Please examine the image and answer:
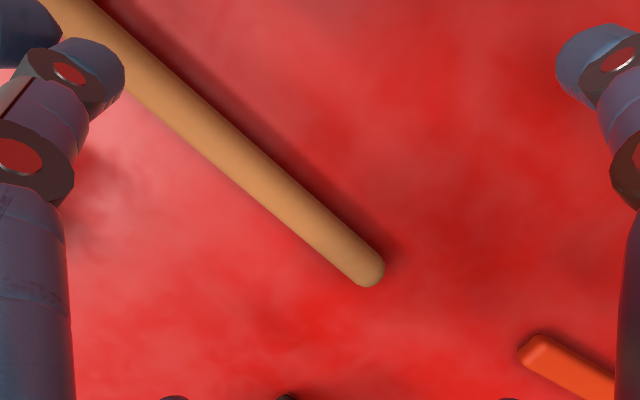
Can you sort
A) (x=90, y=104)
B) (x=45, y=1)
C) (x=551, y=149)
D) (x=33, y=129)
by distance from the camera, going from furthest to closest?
(x=551, y=149)
(x=45, y=1)
(x=90, y=104)
(x=33, y=129)

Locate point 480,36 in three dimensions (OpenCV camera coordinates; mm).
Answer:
(80, -81, 213)

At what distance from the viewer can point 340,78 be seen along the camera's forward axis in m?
0.22

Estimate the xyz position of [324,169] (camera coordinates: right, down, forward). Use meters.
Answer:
(0.003, -0.017, 0.245)

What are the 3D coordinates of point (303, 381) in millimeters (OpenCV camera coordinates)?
(-12, 133, 315)

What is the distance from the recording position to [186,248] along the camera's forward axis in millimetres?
270

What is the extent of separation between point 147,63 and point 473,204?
0.19 metres

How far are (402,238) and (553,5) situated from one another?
5.66 inches

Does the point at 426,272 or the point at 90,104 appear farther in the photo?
the point at 426,272

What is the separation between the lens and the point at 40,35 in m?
0.13

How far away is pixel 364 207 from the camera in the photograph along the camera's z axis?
0.834 feet

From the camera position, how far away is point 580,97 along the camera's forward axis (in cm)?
12.0

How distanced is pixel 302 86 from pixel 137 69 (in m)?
0.08

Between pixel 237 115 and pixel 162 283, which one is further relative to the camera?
pixel 162 283

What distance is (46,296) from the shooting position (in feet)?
0.21

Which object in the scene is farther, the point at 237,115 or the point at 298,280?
the point at 298,280

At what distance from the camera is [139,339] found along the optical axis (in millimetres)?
302

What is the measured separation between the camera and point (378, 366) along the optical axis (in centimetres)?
30.6

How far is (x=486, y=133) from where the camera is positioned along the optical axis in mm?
233

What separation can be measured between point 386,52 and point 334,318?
0.565ft

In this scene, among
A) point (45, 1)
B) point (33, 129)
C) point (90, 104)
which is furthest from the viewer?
point (45, 1)

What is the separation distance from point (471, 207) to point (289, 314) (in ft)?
0.45

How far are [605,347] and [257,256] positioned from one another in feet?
0.80
